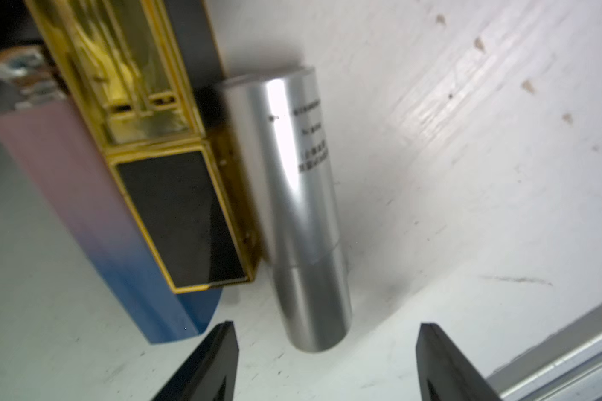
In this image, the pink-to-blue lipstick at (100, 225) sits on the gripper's left.
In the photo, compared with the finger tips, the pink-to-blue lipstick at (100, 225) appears higher.
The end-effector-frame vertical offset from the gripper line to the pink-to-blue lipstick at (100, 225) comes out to 4.7 cm up.
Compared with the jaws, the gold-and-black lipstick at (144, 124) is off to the left.
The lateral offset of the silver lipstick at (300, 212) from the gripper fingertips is 0.9 cm to the left.
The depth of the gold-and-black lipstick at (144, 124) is 5.9 cm.
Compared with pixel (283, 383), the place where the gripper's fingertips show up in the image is higher.
